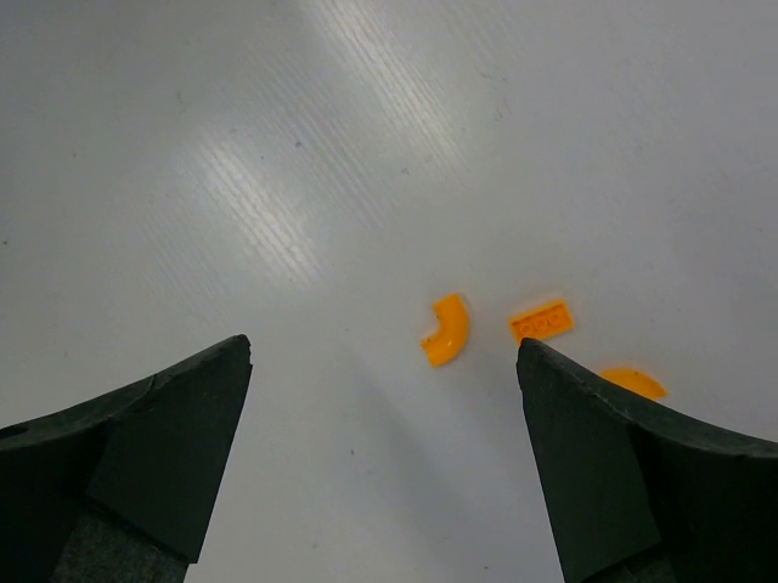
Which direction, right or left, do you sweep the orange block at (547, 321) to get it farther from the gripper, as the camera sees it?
right
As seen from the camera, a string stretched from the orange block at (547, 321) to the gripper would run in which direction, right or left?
left
